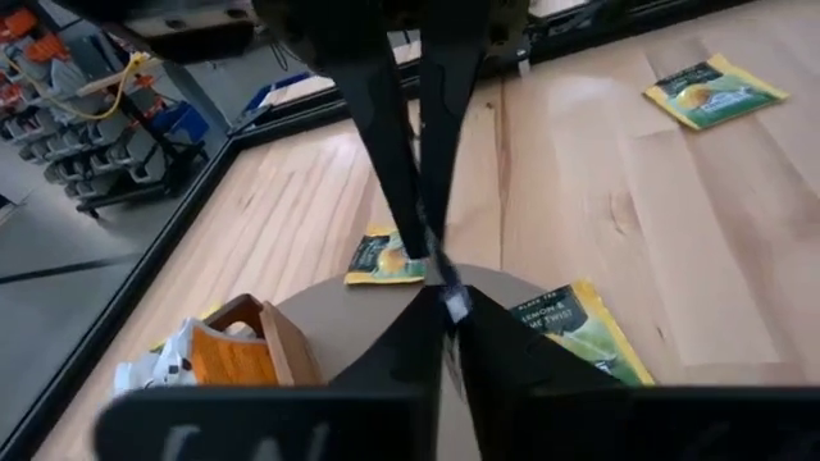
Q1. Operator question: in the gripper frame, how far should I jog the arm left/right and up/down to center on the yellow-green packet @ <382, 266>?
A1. left 3.5 centimetres / down 8.0 centimetres

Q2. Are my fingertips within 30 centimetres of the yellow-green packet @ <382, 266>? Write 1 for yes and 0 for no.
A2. 1

